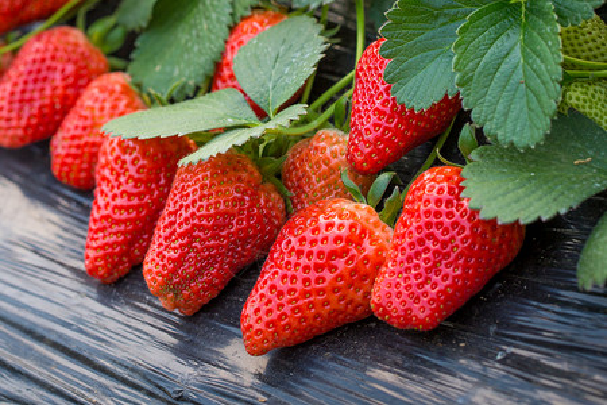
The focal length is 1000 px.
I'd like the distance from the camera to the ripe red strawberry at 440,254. 283 mm, roughly.
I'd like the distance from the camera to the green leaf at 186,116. 322 mm, roughly.
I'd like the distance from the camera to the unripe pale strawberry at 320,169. 323 mm, roughly.
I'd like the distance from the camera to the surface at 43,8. 415 mm, roughly.
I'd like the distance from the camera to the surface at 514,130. 272 mm, roughly.
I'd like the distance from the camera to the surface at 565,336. 281 mm, roughly.
